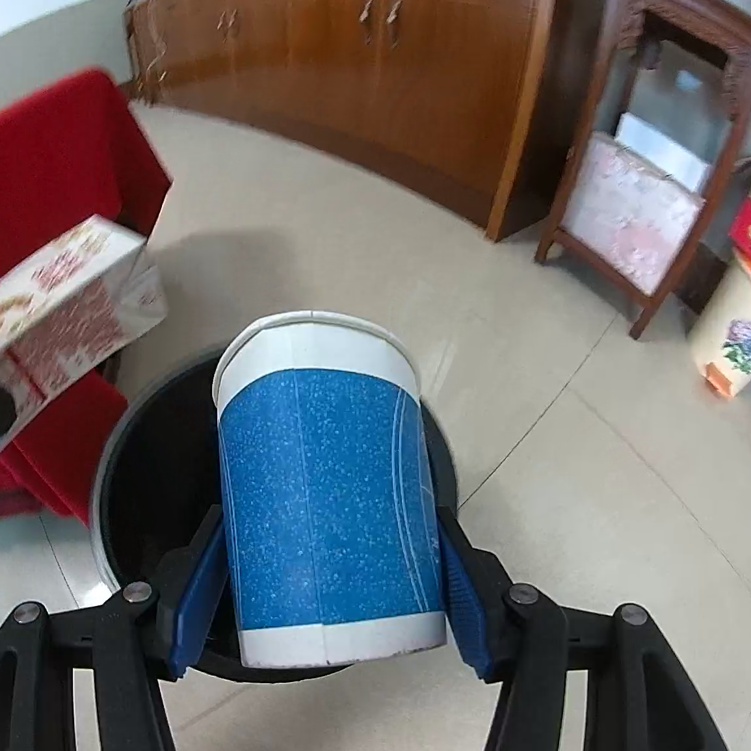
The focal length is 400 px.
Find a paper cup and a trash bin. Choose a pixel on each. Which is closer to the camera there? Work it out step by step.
Paper cup: at (329, 507), depth ≈ 8.5 cm
Trash bin: at (155, 484), depth ≈ 30.2 cm
Comparison: 8.5 < 30.2
Answer: paper cup
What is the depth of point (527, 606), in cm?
7.0
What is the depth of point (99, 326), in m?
0.12
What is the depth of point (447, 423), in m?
0.55
